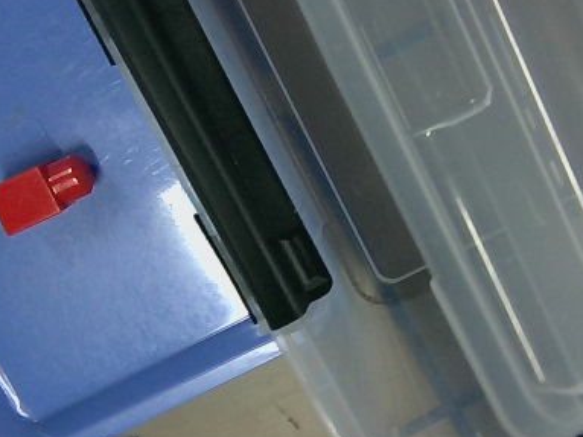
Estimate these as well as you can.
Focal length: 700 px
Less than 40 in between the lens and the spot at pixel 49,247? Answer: yes
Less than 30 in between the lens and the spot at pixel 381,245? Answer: yes
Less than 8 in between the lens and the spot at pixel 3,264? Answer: no
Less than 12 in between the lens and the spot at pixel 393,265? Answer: no
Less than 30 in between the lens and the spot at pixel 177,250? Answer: yes
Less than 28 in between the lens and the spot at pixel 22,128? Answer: yes
